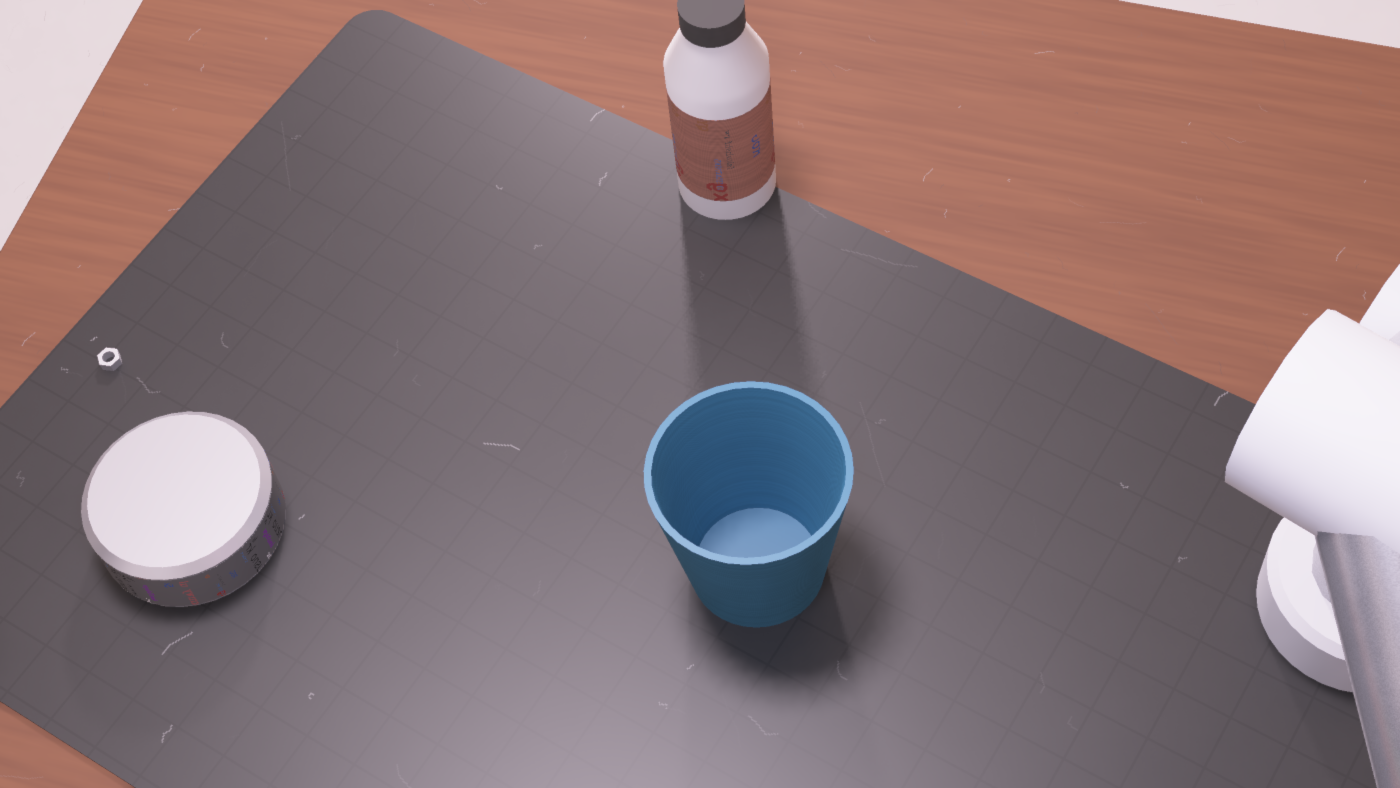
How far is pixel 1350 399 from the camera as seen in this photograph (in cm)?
61.3

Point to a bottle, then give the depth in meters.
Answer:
[720,110], 0.942 meters

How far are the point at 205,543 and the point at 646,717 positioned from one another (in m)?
0.206

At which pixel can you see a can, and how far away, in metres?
[184, 509], 0.907 metres

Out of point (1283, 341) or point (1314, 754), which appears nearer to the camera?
point (1314, 754)

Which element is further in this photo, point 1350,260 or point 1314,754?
point 1350,260

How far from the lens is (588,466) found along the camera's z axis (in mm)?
945

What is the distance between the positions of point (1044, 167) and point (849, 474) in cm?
25.7

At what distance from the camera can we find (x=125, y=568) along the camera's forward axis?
35.28 inches

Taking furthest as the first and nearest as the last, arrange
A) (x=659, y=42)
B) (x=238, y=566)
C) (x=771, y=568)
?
(x=659, y=42)
(x=238, y=566)
(x=771, y=568)

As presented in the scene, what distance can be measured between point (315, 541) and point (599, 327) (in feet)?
0.550

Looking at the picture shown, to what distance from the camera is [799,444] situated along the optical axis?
2.880 feet

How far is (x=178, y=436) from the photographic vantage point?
3.041ft

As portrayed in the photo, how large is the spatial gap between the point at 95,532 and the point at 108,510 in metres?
0.012

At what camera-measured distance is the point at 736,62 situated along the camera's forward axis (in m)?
0.928

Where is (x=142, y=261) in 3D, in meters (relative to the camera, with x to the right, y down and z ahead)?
(-0.276, -0.066, 1.024)

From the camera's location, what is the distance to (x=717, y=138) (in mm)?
959

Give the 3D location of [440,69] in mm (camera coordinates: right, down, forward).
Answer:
(-135, -169, 1076)

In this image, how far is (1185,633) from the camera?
2.893ft
